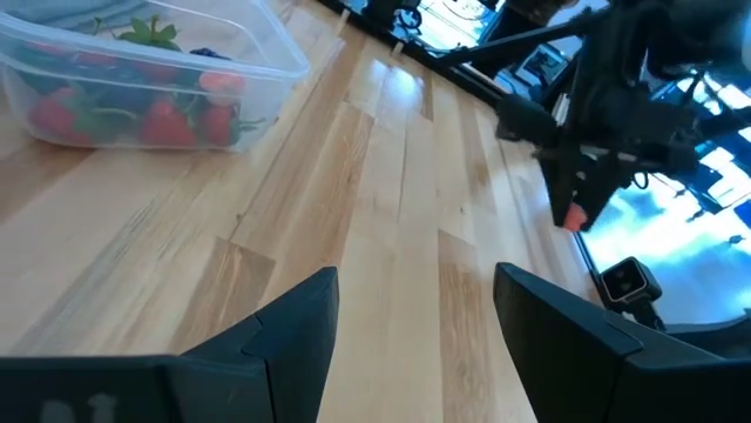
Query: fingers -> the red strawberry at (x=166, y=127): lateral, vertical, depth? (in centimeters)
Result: 14.8 cm to the left, 2.6 cm up and 15.1 cm forward in the gripper frame.
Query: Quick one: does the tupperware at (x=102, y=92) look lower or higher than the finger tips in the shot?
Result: In the shot, the tupperware at (x=102, y=92) appears higher than the finger tips.
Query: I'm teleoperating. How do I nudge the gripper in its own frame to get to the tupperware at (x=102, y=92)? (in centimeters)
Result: Move the gripper 15.9 cm to the left, 4.9 cm up and 11.6 cm forward.
